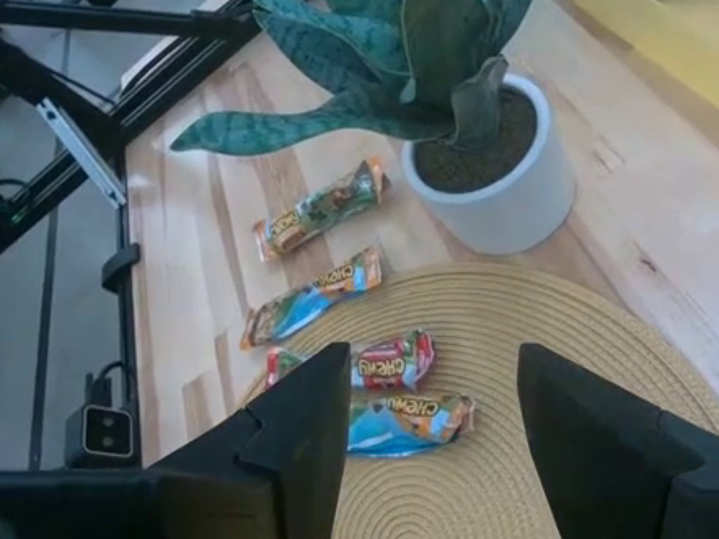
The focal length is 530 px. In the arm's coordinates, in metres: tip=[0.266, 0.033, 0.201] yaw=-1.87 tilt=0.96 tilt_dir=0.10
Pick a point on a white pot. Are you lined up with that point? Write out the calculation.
White pot: at (504, 217)
Where the gripper would land if lowered straight down: (604, 481)
Offset right in the picture ≈ -0.023 m
Offset up in the picture ≈ 0.146 m
Picture right, in the arm's axes = (cos(yaw), sin(yaw)) = (cos(-1.87), sin(-1.87)) = (-0.295, -0.956)
Picture up, in the arm's axes = (-sin(yaw), cos(yaw)) = (0.956, -0.295)
Move = offset right · picture right + offset up · picture up = -0.023 · (-0.295, -0.956) + 0.146 · (0.956, -0.295) = (0.146, -0.021) m
New position = tip + move = (0.266, 0.033) + (0.146, -0.021) = (0.412, 0.012) m
Length of the move = √(0.146² + (-0.021)²) = 0.148 m
Lined up (within 0.02 m)? 0.148 ≥ 0.02, so no
